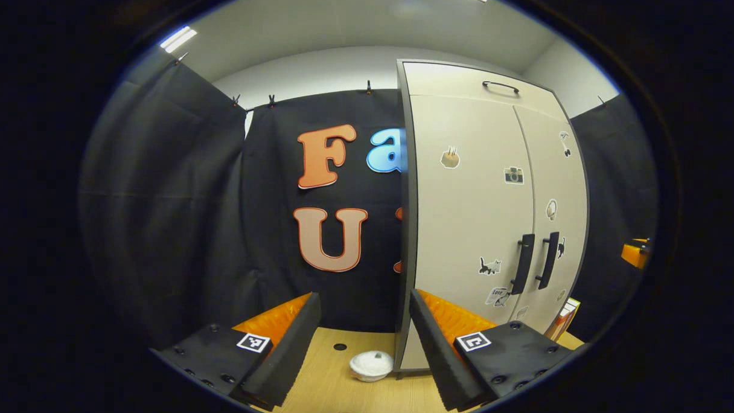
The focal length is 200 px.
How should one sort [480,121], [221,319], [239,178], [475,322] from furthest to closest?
[239,178], [221,319], [480,121], [475,322]

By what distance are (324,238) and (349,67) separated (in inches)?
43.71

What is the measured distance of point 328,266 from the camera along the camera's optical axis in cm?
78.4

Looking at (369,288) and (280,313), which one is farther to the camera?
(369,288)

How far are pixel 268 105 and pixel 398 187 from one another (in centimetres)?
86.8

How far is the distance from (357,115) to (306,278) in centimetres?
88.9

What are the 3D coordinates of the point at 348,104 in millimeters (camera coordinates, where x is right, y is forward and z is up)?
(-89, 838, 575)

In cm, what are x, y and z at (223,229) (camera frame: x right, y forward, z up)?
(-61.2, 65.7, -11.0)

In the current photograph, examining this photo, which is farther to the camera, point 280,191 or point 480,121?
point 280,191

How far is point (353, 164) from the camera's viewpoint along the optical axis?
80.6cm

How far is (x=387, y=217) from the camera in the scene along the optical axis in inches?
30.29

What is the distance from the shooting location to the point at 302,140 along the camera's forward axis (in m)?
0.817

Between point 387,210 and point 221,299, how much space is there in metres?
0.846

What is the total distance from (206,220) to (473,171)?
0.909 meters

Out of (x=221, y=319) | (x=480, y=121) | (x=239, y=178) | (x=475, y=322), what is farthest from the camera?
(x=239, y=178)

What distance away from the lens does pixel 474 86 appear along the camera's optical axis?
0.364m

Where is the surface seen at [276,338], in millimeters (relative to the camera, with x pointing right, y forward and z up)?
(-46, 69, -77)

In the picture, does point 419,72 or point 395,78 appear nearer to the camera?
point 419,72

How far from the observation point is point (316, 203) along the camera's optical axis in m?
0.798

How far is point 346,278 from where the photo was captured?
0.780 metres

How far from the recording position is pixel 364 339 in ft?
2.331

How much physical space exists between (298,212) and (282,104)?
0.685m

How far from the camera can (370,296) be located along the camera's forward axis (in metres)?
0.774
